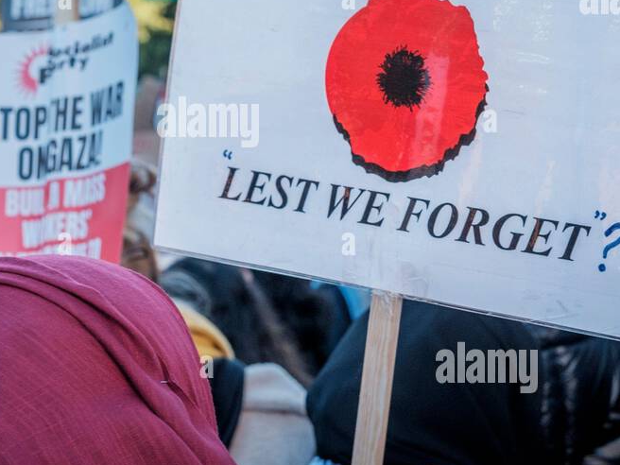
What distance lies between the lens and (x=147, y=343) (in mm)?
1523

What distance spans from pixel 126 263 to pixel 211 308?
903 mm

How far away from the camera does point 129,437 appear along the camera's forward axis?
57.8 inches

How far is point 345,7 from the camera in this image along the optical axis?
1941 mm

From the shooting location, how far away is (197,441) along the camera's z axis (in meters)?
1.56

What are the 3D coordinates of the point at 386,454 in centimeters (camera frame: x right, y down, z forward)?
(15, 43, 213)

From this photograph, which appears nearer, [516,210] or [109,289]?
[109,289]

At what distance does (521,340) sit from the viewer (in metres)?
2.24

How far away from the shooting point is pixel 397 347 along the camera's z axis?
2157mm

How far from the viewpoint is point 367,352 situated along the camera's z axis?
6.18 ft

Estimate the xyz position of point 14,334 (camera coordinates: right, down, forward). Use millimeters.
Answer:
(-410, 142, 1446)

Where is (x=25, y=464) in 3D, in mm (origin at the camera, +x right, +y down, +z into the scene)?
(-379, 309, 1396)

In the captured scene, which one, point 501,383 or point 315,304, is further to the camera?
point 315,304

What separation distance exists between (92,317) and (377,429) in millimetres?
601

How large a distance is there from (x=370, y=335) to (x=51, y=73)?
1803 millimetres

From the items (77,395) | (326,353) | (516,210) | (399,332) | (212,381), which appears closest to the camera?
(77,395)

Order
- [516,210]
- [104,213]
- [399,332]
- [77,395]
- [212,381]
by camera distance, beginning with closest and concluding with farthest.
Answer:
[77,395]
[516,210]
[399,332]
[212,381]
[104,213]

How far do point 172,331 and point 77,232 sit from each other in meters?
1.66

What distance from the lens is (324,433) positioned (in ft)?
7.26

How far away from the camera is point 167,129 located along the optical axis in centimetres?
201

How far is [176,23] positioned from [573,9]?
0.74 m

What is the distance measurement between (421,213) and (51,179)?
1685 millimetres

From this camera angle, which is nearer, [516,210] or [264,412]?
[516,210]
